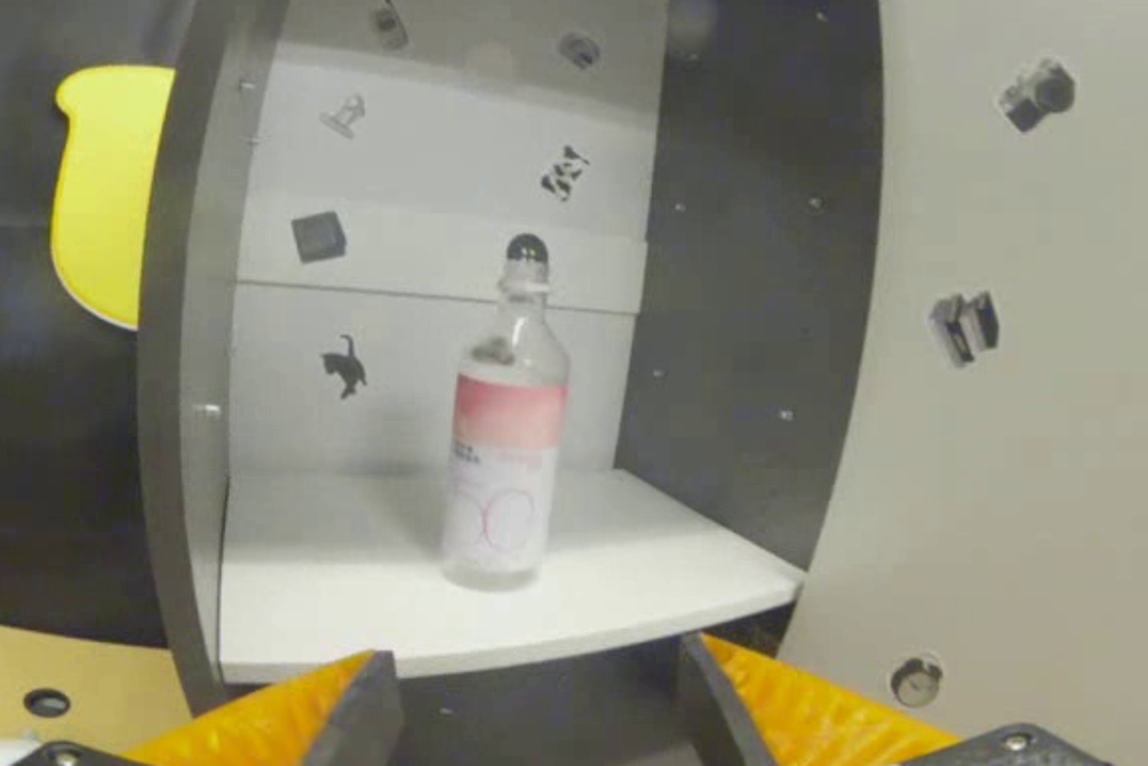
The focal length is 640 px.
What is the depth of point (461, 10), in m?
0.21
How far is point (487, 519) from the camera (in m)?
0.15
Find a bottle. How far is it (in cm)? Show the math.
Location: (511, 378)
Edge pixels: (454, 406), (563, 416)
Size in the image = sqrt((563 - 454)**2 + (416 - 406)**2) = 109 px
True size ~ 2.5 cm
Distance from the camera = focal length * true size / size in the image = 640 * 2.5 / 109 = 14.7 cm
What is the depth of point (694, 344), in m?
0.23
